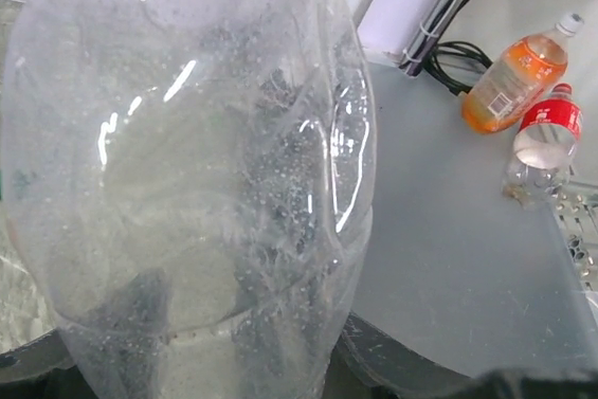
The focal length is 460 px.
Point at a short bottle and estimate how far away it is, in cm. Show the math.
Location: (521, 75)
Opposite edges: (505, 51), (544, 91)
Apparent size = sqrt((544 - 505)**2 + (91 - 51)**2) = 56 px
Physical size ~ 8.6 cm
Depth = focal length * physical size / apparent size = 460 * 8.6 / 56 = 70.6 cm
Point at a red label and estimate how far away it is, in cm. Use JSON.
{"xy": [556, 110], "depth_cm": 73.2}
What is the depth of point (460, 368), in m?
0.546
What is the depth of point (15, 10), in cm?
69.5
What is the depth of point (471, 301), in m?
0.600
